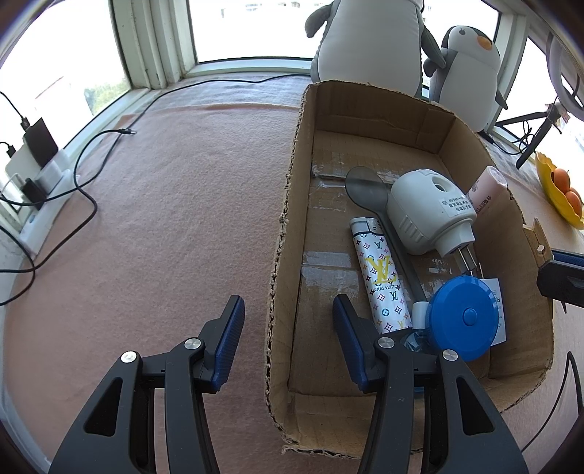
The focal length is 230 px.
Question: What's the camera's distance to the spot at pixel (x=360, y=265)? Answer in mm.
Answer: 137 millimetres

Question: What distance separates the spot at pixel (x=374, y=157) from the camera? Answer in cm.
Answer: 20.0 centimetres

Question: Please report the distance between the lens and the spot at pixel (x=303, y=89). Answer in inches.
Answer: 12.1 inches

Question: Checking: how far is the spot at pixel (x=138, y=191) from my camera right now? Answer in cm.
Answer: 18.6 centimetres

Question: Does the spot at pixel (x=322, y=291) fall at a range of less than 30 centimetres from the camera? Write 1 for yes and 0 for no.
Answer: 1

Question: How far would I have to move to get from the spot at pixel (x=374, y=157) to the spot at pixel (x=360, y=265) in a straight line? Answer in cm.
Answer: 12.3 centimetres

